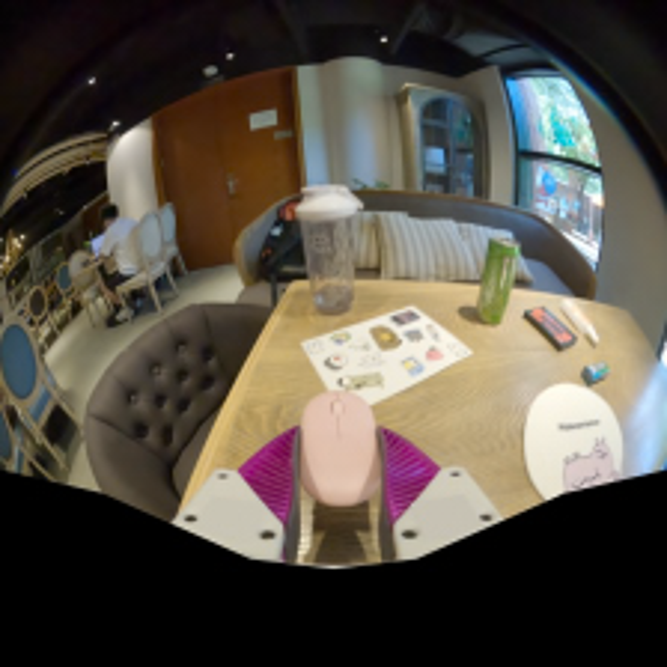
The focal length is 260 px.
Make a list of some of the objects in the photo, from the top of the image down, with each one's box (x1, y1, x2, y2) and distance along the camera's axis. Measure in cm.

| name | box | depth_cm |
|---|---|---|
| clear plastic bottle | [295, 185, 363, 316] | 34.7 |
| gray sofa | [235, 191, 596, 307] | 116.9 |
| blue white chair | [158, 202, 188, 274] | 222.9 |
| striped cushion | [351, 211, 381, 268] | 121.2 |
| blue white chair | [116, 211, 179, 313] | 176.1 |
| striped cushion | [378, 214, 476, 280] | 108.1 |
| striped cushion | [456, 223, 533, 283] | 113.3 |
| green can | [476, 238, 521, 325] | 35.8 |
| brown tufted armchair | [83, 304, 271, 521] | 46.3 |
| white sticker sheet | [301, 307, 473, 405] | 35.9 |

